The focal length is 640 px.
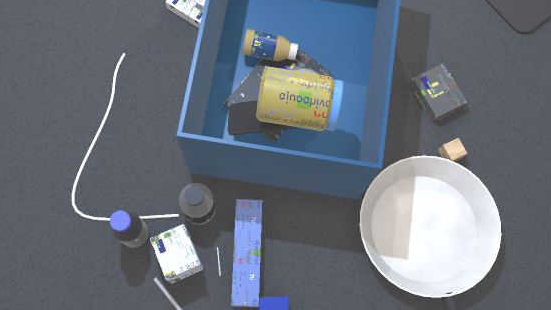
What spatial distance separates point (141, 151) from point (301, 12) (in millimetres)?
404

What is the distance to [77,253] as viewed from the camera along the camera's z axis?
3.566 ft

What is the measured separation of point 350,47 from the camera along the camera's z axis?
3.959 feet

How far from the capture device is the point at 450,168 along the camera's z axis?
1117mm

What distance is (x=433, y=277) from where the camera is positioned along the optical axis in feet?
3.593

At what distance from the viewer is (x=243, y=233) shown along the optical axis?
1.069 meters

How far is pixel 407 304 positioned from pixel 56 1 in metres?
0.853

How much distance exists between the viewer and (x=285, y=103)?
0.983 m

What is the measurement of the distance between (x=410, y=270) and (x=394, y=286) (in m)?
0.039

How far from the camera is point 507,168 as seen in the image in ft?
3.795

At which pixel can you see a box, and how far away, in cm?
[247,253], 106.0 cm

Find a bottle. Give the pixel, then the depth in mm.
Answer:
(197, 203), 1001 mm

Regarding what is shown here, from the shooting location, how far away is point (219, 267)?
3.566 feet

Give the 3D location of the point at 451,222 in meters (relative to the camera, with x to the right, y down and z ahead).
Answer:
(0.308, 0.118, 1.122)

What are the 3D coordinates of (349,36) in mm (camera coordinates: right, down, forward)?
(141, -226, 1213)

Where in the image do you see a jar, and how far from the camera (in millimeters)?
(299,99), 981 millimeters
